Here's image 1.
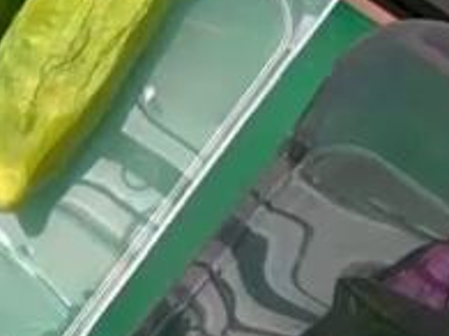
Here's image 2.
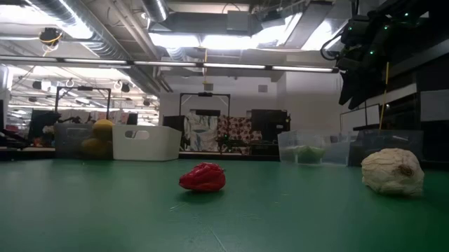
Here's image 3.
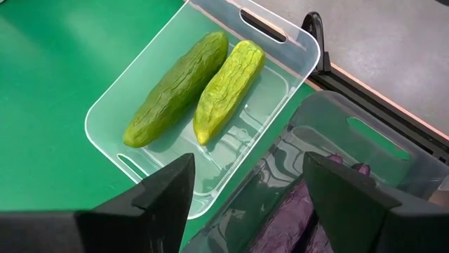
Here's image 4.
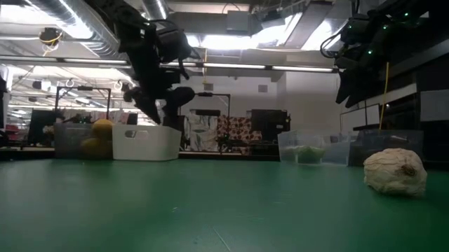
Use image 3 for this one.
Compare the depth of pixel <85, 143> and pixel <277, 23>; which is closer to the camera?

Closer: pixel <277, 23>

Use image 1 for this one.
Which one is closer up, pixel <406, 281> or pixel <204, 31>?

Should be pixel <406, 281>.

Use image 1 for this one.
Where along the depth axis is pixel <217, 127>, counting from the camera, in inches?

Around 10.8 inches.

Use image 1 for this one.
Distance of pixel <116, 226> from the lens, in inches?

10.3 inches, roughly.

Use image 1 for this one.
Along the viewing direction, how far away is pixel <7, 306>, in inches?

It's 9.9 inches away.

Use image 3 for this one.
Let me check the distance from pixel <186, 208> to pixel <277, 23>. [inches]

Roughly 7.5 inches in a straight line.

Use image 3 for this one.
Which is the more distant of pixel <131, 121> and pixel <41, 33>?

It would be pixel <41, 33>.

